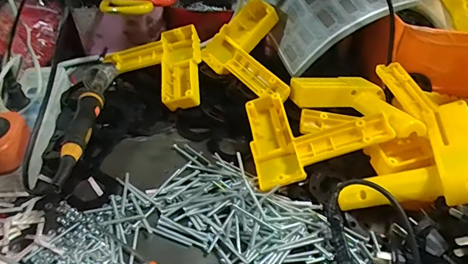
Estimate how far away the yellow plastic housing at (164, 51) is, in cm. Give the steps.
Endpoints: (103, 61), (201, 61)
Physical span ≈ 13.7 cm
Span in pixels = 201 − 103 = 98 px
Focal length ≈ 380 px
Depth = focal length × physical span ÷ span in pixels = 380 × 13.7 ÷ 98 = 53.1 cm
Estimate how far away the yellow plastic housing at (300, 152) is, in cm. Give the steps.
Endpoints: (252, 155), (384, 116)
Physical span ≈ 15.4 cm
Span in pixels = √((384 − 252)² + (155 − 116)²) = 138 px
Depth = focal length × physical span ÷ span in pixels = 380 × 15.4 ÷ 138 = 42.4 cm
